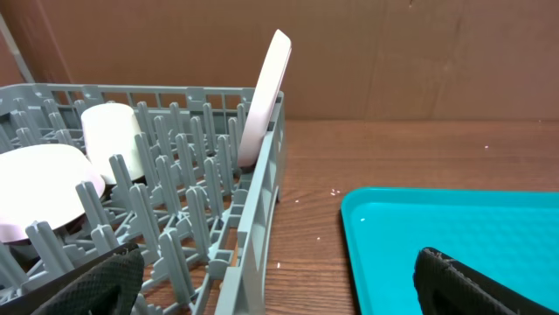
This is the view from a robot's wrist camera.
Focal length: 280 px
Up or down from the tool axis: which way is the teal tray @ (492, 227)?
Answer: It's down in the gripper's frame.
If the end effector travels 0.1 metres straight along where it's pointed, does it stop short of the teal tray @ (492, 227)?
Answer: Yes
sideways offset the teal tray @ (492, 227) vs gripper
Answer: Around 0.253 metres to the right.
